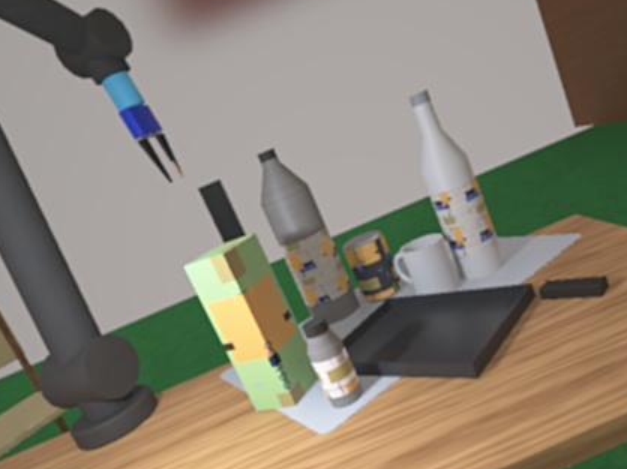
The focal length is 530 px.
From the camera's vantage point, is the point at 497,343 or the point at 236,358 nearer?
the point at 497,343

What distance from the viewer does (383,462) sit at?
49.3 cm

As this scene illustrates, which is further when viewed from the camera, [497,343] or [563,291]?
[563,291]

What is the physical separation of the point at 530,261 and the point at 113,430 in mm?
687

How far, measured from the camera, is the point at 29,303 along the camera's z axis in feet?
2.70

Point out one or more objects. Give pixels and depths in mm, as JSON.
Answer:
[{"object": "mug", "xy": [428, 265], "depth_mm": 803}, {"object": "can", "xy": [372, 265], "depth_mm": 898}, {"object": "bottle", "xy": [456, 197], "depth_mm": 797}]

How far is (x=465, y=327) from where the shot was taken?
674mm

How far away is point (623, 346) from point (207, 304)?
0.47m

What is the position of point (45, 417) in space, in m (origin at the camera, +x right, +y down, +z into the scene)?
(-0.896, 0.618, 1.849)

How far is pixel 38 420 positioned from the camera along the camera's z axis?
6.033 feet

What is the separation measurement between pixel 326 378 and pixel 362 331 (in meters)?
0.19

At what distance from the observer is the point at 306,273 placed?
0.90 m

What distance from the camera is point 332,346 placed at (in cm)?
61.0

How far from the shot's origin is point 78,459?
822 millimetres

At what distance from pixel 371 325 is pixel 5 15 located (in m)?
0.81

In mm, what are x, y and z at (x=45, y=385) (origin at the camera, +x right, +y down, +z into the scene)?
(-409, 234, 846)

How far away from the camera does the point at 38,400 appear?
6.844 ft
